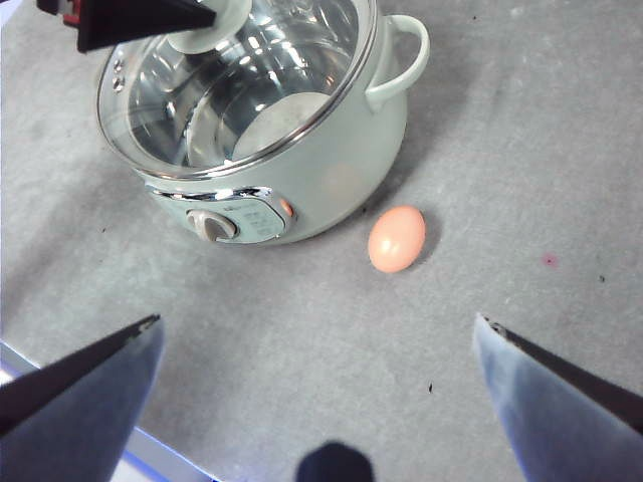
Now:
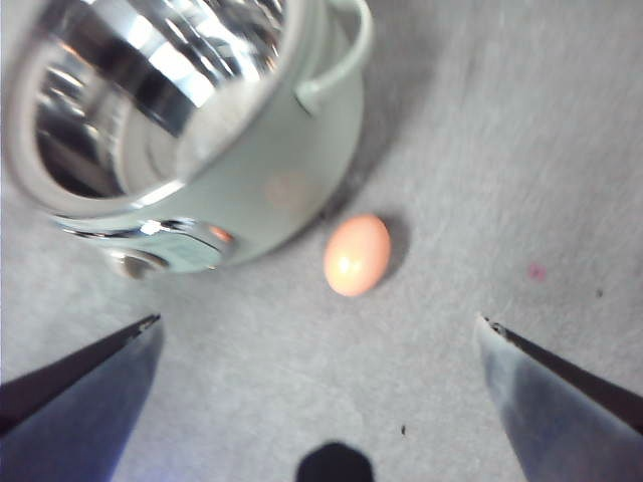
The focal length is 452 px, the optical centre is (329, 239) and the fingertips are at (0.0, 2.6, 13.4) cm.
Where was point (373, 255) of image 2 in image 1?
[411, 240]
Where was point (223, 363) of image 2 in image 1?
[270, 329]
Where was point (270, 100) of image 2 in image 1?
[346, 95]
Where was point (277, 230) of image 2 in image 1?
[330, 212]
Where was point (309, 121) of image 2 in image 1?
[371, 119]
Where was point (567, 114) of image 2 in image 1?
[577, 136]
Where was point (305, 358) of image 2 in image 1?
[345, 327]
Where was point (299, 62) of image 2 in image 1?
[368, 69]
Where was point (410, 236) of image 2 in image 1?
[441, 228]
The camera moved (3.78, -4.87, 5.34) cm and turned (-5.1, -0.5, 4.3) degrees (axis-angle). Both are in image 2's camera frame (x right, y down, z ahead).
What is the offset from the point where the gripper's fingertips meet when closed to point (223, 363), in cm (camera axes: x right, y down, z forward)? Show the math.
In image 1: (270, 329)
Lens distortion: small
With the camera's turn undone = (270, 329) rotated by (5.1, 0.5, -4.3) degrees = (280, 292)
Shift in y = 292 - 363 = -71 px
Pixels from centre = 292 - 239 = 53 px
Depth = (focal length · move down - pixels from centre · move ahead) / shift = (452 · (-4.87) - 53 · 5.34) / (-71) = (-2201.24 - 283.02) / (-71) = -2484.26 / (-71) = 35.0 cm
Right of the camera = (x - centre x) · depth / focal length = (223 - 329) · 35.0 / 452 = -8.2 cm
Down from the camera = (y - centre y) · depth / focal length = (363 - 239) · 35.0 / 452 = 9.6 cm
Offset = (right, down, depth) - fingertips = (-8.2, 9.6, 35.0) - (0.0, 2.6, 13.4) = (-8.2, 7.0, 21.6) cm
Between the fingers? no
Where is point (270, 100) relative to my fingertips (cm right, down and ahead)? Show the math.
In image 1: (346, 95)
Lens distortion: small
With the camera's turn undone = (346, 95) rotated by (5.1, 0.5, -4.3) degrees = (338, 48)
Shift in x = 338 - 270 = 68 px
Pixels from centre = 338 - 329 = 9 px
Depth = (focal length · move right - pixels from centre · move ahead) / shift = (452 · 3.78 - 9 · 5.34) / 68 = (1708.56 - 48.06) / 68 = 1660.5 / 68 = 24.4 cm
Right of the camera = (x - centre x) · depth / focal length = (270 - 329) · 24.4 / 452 = -3.2 cm
Down from the camera = (y - centre y) · depth / focal length = (100 - 239) · 24.4 / 452 = -7.5 cm
Offset = (right, down, depth) - fingertips = (-3.2, -7.5, 24.4) - (0.0, 2.6, 13.4) = (-3.2, -10.1, 11.0) cm
Between the fingers? no
